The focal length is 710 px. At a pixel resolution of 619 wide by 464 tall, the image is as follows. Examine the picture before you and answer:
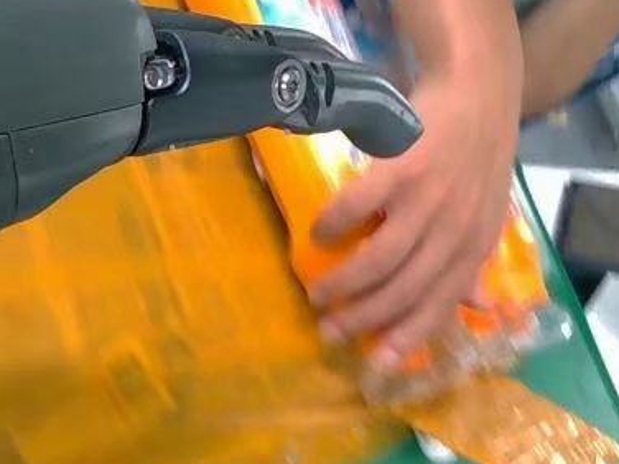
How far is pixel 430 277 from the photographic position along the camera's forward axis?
14.59 inches

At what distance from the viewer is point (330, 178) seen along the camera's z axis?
0.365 meters

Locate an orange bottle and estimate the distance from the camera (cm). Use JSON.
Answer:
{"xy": [316, 191], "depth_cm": 36.7}

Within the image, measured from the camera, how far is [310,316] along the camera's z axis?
15.37 inches

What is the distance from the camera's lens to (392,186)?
1.174 ft

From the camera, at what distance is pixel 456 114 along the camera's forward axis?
378 millimetres
